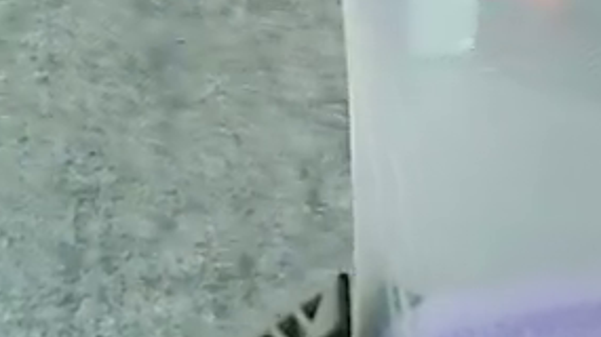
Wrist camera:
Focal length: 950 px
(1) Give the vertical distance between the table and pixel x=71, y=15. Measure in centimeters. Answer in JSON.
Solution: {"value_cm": 0.0}
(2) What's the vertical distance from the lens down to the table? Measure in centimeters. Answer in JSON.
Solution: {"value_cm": 26.5}
